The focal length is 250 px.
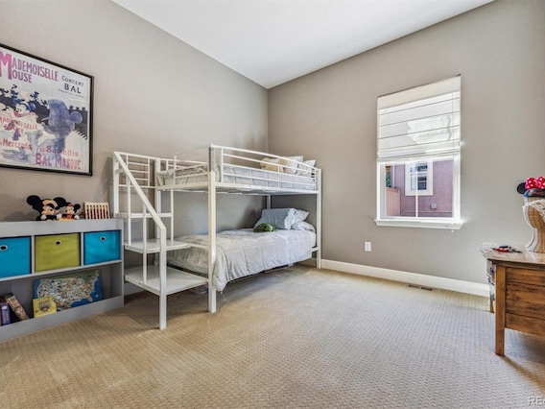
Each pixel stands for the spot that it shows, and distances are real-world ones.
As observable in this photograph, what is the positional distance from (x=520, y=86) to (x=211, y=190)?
9.13ft

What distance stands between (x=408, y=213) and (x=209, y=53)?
3.07 meters

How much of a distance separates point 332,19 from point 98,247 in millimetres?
2969

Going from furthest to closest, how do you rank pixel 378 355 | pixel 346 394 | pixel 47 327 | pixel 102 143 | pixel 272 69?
1. pixel 272 69
2. pixel 102 143
3. pixel 47 327
4. pixel 378 355
5. pixel 346 394

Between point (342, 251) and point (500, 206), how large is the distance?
5.44ft

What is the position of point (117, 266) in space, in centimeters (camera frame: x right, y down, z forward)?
(-132, 53, 222)

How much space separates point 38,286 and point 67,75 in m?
1.67

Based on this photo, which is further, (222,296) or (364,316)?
(222,296)

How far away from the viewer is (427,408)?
1.03m

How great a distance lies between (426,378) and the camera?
1214mm

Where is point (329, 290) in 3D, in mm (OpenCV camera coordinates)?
(583, 867, 2528)

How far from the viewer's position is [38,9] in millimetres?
2002

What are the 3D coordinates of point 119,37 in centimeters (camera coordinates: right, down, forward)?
(-143, -156, 243)

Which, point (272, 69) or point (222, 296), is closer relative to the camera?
point (222, 296)

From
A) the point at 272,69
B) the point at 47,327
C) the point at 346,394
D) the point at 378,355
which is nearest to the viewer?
the point at 346,394

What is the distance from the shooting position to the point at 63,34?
6.97ft

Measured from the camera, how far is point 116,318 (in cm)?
199

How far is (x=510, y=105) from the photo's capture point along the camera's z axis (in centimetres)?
214

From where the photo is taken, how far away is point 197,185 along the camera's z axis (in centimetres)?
212

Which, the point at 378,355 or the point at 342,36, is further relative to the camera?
the point at 342,36

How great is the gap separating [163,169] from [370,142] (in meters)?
2.39

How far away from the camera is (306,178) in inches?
125

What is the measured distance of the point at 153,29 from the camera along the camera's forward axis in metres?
2.65
